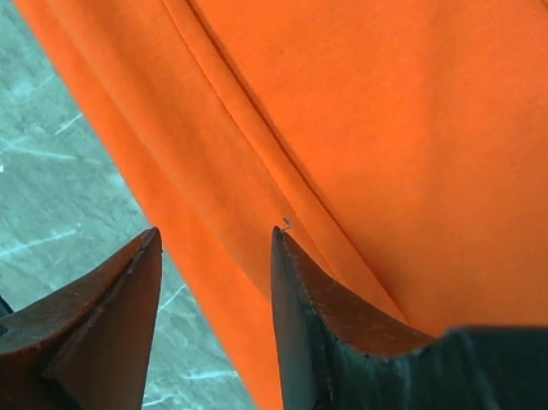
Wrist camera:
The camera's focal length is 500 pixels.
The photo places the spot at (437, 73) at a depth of 6.5 in.
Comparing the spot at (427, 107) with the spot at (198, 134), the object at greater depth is the spot at (198, 134).
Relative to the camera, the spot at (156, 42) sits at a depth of 7.5 in.
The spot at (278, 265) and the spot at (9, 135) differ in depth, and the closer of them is the spot at (278, 265).
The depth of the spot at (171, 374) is 10.2 in.
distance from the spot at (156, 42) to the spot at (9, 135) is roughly 4.3 in
